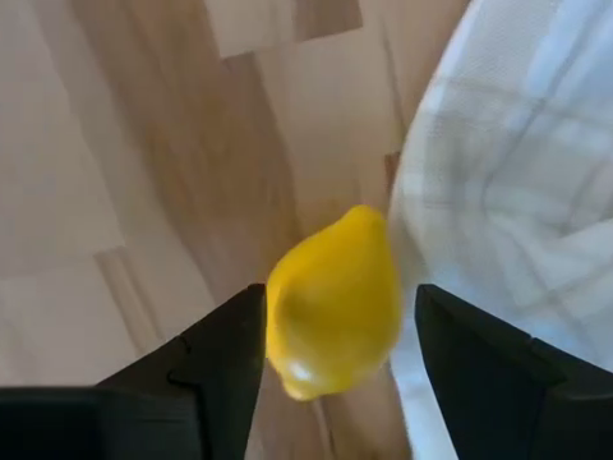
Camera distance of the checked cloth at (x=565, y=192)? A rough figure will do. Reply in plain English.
The range from the camera to the checked cloth at (x=565, y=192) is 13 cm.
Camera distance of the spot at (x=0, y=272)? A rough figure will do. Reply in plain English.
The range from the camera to the spot at (x=0, y=272) is 13 cm.
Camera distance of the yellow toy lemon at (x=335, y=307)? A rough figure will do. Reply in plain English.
The range from the camera to the yellow toy lemon at (x=335, y=307) is 12 cm.
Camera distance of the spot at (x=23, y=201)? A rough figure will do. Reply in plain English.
The range from the camera to the spot at (x=23, y=201) is 13 cm.
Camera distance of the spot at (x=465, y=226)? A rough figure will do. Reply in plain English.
The range from the camera to the spot at (x=465, y=226) is 13 cm.
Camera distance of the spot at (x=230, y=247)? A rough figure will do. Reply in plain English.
The range from the camera to the spot at (x=230, y=247) is 15 cm.
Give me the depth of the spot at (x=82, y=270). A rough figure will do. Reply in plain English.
From the look of it, the spot at (x=82, y=270) is 14 cm from the camera.
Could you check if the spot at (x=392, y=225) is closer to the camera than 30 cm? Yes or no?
Yes.
